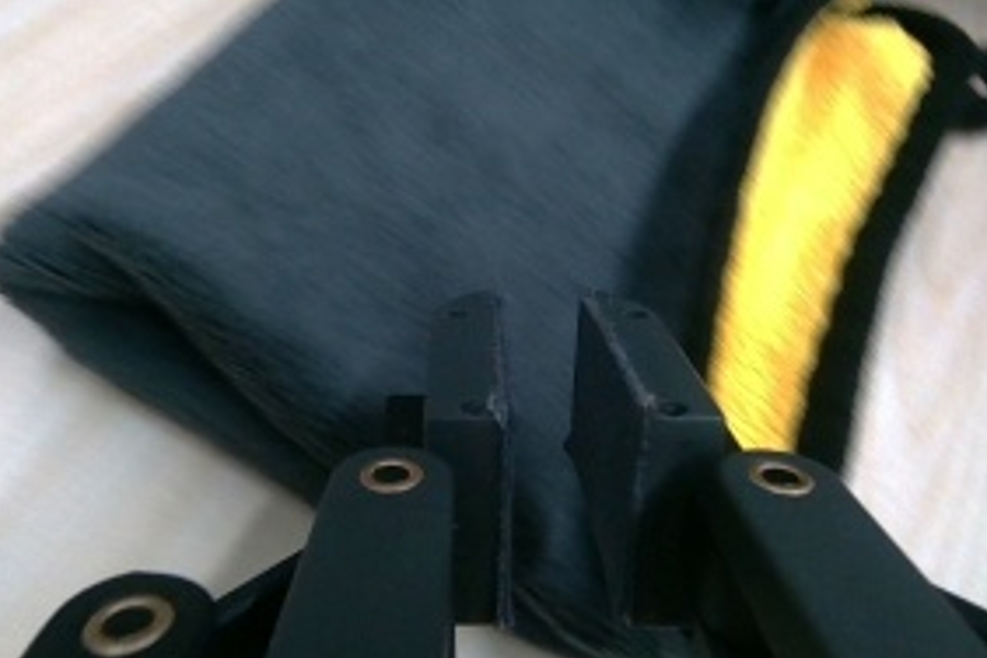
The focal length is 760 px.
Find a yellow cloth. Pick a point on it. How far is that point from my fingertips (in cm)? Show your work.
Where the fingertips would meet: at (537, 355), depth ≈ 11.4 cm
Yellow cloth: at (855, 75), depth ≈ 18.8 cm
Ahead = object depth − fingertip depth = 18.8 − 11.4 = 7.4 cm
Right of the fingertips ≈ 8.5 cm
Down from the fingertips ≈ -6.5 cm
Straight-line distance = √(ahead² + right² + down²) = √(7.4² + 8.5² + (-6.5)²) = 13.0 cm
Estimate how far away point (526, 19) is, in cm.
20.6
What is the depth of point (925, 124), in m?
0.19
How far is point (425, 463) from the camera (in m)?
0.07
